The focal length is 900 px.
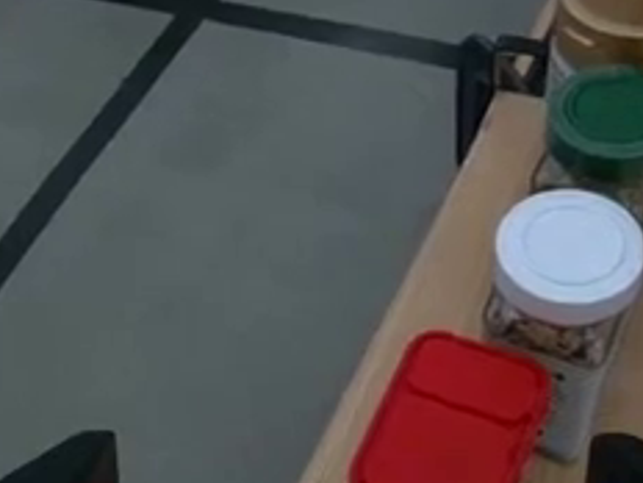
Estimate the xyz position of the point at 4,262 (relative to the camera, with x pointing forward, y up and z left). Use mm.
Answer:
(1678, -40, 604)

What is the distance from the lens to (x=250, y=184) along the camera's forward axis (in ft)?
5.69

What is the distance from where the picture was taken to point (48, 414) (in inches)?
57.43

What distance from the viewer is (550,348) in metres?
0.29

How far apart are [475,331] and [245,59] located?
163.6 cm

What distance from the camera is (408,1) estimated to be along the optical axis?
202.2 centimetres

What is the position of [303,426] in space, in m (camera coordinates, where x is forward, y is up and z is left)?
(1.404, -0.293, 0.030)

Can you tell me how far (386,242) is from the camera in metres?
1.61

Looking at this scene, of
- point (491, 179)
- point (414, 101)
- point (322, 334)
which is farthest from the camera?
point (414, 101)

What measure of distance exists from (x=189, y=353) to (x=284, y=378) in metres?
0.17

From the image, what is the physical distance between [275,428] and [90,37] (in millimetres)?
1107

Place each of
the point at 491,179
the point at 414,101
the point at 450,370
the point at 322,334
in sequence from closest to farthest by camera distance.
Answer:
the point at 450,370 → the point at 491,179 → the point at 322,334 → the point at 414,101

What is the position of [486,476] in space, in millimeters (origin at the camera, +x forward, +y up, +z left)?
(264, -70, -49)

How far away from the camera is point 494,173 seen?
0.46 meters

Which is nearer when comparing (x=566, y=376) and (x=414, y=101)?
(x=566, y=376)

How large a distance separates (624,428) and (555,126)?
0.12 m

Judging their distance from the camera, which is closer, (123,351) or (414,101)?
(123,351)

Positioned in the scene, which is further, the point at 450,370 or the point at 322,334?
the point at 322,334

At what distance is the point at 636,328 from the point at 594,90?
11.1 centimetres

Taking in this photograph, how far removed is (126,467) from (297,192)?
0.61 metres

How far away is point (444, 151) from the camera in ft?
5.70

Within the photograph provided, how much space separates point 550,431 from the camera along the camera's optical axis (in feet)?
1.09

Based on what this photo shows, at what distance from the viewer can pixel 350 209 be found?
65.89 inches
